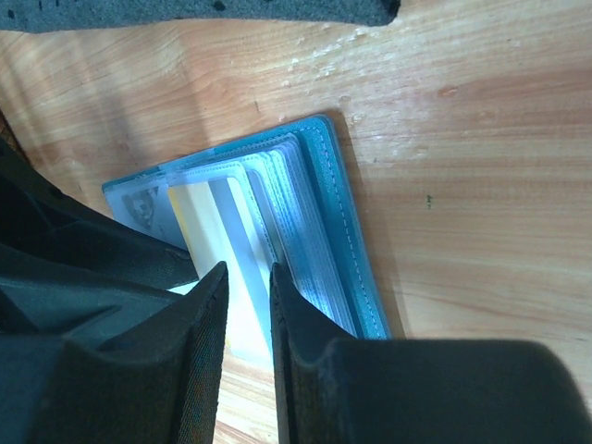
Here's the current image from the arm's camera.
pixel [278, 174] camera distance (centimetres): 13
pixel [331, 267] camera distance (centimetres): 14
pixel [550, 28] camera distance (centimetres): 9
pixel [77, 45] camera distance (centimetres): 19
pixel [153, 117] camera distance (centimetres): 18
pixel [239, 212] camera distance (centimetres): 15
